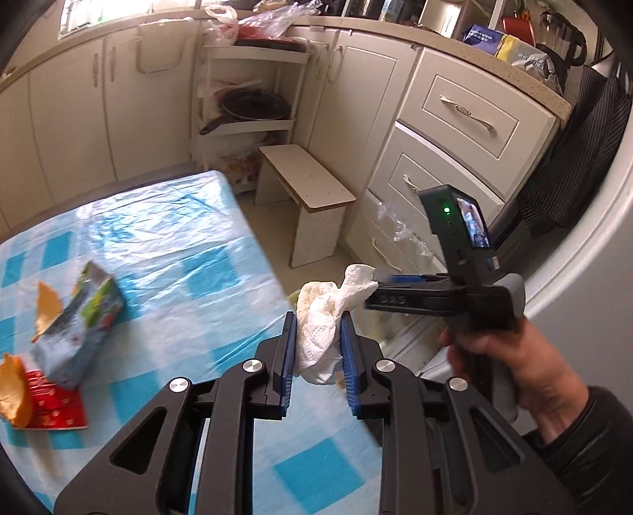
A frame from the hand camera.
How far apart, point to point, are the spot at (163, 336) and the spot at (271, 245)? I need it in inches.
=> 26.9 in.
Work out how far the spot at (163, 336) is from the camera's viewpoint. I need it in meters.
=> 0.184 m.
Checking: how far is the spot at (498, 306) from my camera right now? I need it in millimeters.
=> 124 mm.
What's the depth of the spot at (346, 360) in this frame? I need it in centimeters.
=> 8.8 cm.
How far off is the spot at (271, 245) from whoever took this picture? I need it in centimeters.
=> 85.8 cm.
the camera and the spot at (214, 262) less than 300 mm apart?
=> Yes.
